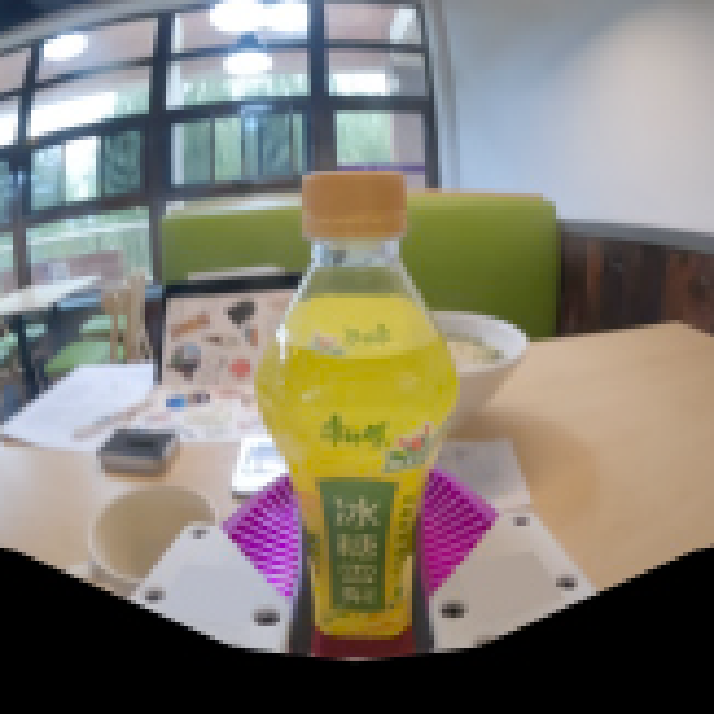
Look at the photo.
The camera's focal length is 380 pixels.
Q1. Quick sanity check: the white bowl-like dish at pixel (484, 352) more than 0.2 m out from the camera? Write 1 for yes and 0 for no.
A1. 1

Q2. What's the depth of the spot at pixel (462, 164) in this frame?
A2. 2.60 m

Q3. What's the camera's distance to the spot at pixel (304, 28)?
A3. 2.31 m

Q4. In this picture, how far from the camera is the spot at pixel (475, 251)?
A4. 1.16 m

Q5. Any idea how far the spot at pixel (120, 444) is from the white bowl-like dish at pixel (484, 352)?
A5. 0.44 m

Q6. Give the depth of the spot at pixel (63, 225) relative to the camera.
A6. 2.38 m

Q7. Would you say the spot at pixel (120, 444) is behind the spot at pixel (440, 159), depth-wise, from the camera's view? Write 1 for yes and 0 for no.
A7. 0

